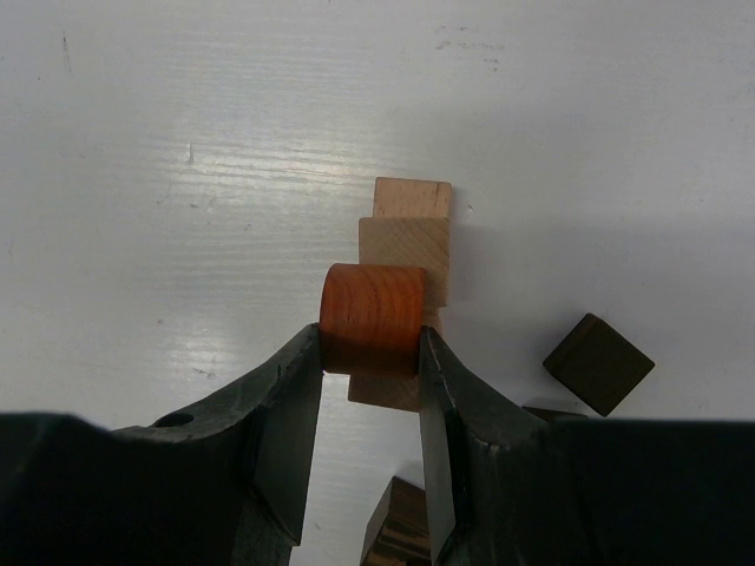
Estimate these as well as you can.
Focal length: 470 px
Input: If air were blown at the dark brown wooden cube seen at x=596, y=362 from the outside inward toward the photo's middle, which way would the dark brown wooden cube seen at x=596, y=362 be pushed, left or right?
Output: left
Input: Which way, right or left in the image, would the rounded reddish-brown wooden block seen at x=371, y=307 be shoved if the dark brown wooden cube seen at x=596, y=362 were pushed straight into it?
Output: left
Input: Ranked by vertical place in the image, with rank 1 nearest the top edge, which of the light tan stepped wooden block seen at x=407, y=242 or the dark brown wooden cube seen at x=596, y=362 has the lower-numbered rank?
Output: the light tan stepped wooden block
